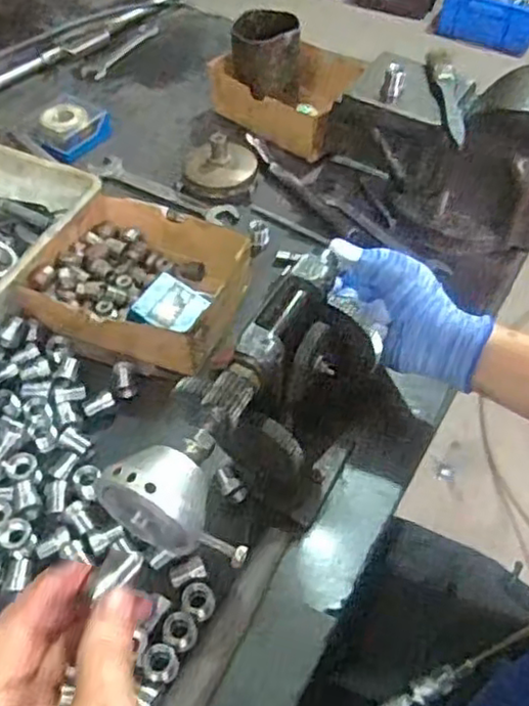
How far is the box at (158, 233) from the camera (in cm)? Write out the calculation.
Opposite edges: (17, 281), (234, 338)
Actual span ≈ 19.7 cm
Apparent span = √((234 - 17)² + (338 - 281)²) = 224 px
Focal length ≈ 690 px
Distance from the camera = focal length × actual span / apparent span = 690 × 19.7 / 224 = 60.7 cm
